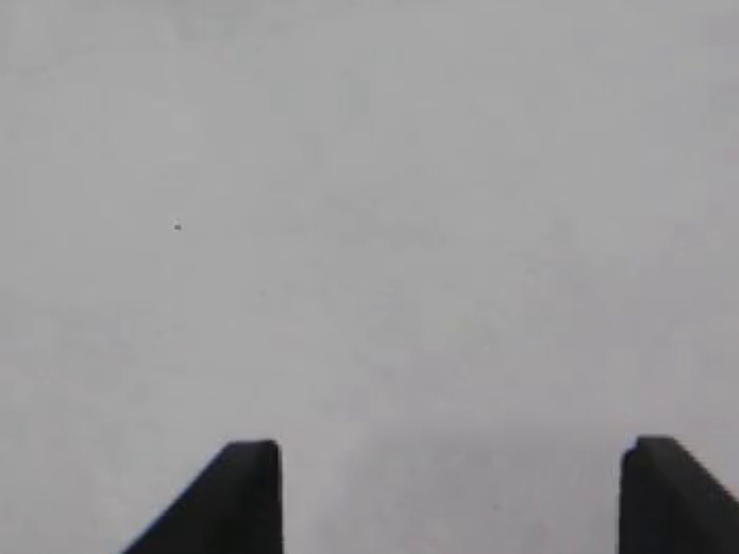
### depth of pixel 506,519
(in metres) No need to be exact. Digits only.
0.22

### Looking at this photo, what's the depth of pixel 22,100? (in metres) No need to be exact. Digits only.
0.30

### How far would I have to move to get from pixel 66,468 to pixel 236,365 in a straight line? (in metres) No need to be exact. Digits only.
0.04

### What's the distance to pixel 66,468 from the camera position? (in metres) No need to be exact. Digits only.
0.23

